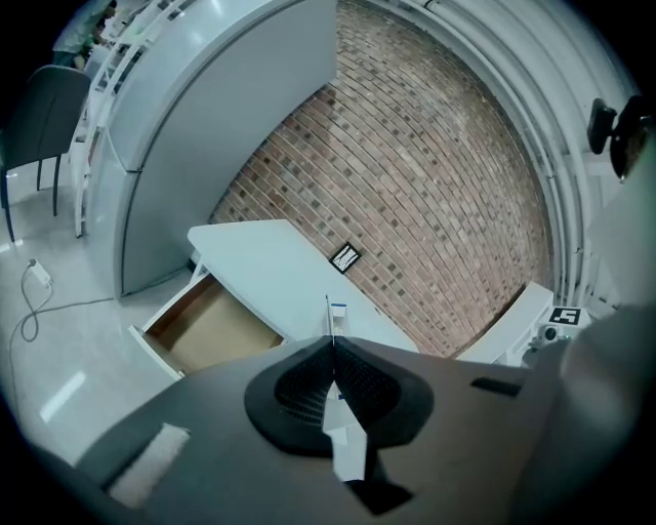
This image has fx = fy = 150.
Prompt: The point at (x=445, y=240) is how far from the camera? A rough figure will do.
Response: 81 cm.

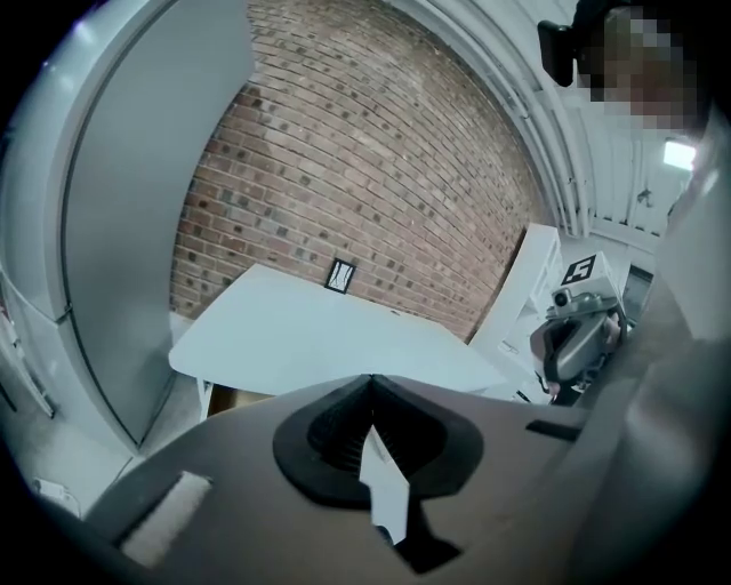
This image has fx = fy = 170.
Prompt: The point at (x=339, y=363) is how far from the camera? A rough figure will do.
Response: 38 cm.

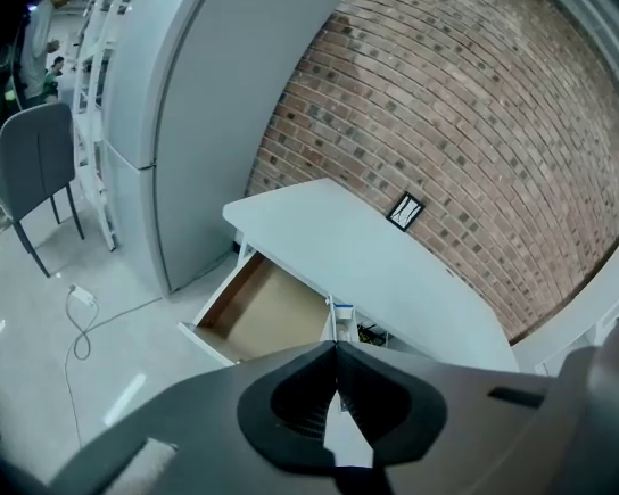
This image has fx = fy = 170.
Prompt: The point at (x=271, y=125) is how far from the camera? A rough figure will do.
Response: 76 cm.

